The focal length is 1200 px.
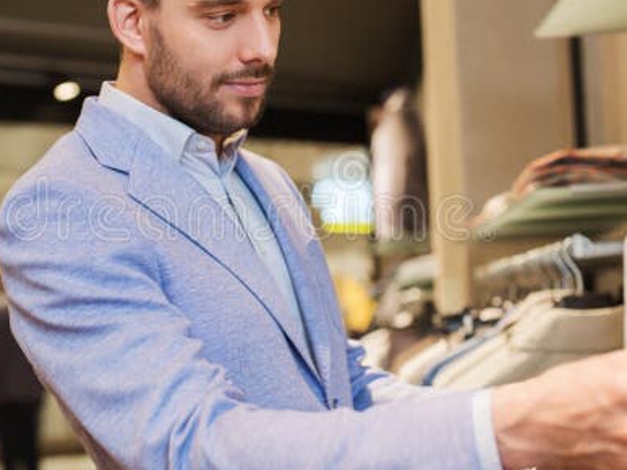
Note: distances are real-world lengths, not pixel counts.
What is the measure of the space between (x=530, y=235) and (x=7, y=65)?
22.9 ft

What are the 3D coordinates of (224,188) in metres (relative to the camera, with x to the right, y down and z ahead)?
(-0.12, -0.06, 1.56)

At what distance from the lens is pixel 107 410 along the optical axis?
1170 millimetres

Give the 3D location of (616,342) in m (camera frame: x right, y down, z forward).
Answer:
(0.53, 0.19, 2.14)

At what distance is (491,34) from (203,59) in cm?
264

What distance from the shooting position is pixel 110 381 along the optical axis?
3.84 feet

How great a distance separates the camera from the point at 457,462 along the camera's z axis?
99 centimetres

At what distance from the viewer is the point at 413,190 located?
5319mm

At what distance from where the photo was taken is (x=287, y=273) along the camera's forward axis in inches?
62.6

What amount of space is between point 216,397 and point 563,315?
1.15m

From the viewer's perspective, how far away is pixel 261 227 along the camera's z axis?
163cm

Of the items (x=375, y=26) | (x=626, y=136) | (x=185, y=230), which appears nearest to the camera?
(x=185, y=230)

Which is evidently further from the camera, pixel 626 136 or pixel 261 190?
pixel 626 136

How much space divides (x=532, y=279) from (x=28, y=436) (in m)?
5.80

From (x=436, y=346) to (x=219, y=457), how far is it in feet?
7.01

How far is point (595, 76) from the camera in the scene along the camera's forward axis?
3.80 m

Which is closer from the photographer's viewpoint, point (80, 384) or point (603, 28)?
point (80, 384)

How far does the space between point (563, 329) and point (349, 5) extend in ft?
21.2

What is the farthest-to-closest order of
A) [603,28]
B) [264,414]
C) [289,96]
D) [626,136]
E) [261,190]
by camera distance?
[289,96], [626,136], [603,28], [261,190], [264,414]

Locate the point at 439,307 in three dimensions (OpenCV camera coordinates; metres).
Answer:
(0.46, 0.26, 4.44)

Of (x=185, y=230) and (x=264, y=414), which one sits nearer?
(x=264, y=414)

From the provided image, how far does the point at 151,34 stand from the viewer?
4.84ft

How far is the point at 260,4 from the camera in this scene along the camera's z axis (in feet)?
4.72
